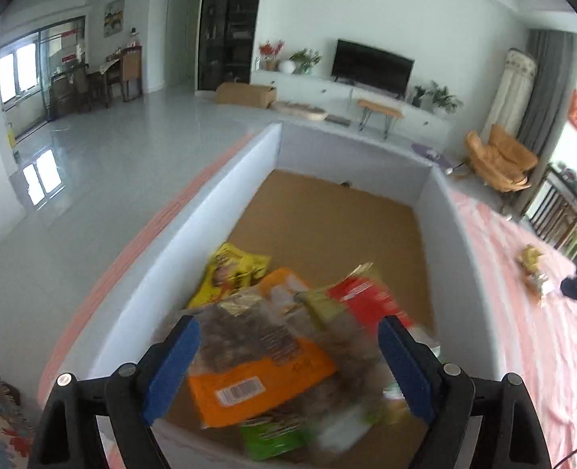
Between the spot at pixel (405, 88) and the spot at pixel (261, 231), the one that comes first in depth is the spot at pixel (261, 231).
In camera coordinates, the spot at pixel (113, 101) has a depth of 9 ft.
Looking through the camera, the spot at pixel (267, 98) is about 8 ft away.
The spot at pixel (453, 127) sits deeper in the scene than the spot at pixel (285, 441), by 7 ft.
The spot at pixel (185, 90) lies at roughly 10 ft from the camera.
